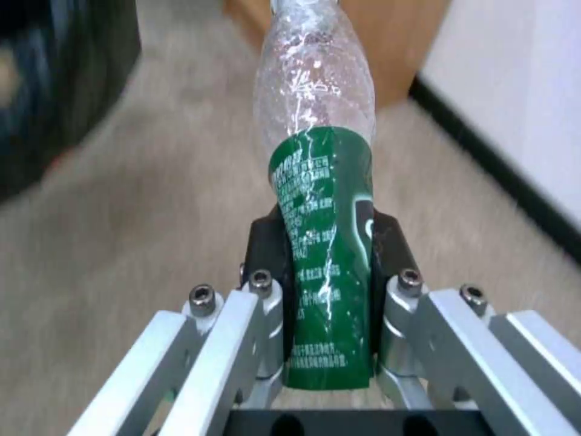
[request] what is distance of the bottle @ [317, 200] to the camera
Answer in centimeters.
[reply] 10.1 cm.
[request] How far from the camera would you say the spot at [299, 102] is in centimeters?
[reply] 11.2 cm.
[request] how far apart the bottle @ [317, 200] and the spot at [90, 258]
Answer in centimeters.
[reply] 38.5 cm.
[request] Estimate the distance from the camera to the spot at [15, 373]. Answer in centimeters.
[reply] 30.0 cm.
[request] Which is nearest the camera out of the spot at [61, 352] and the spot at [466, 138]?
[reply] The spot at [61, 352].
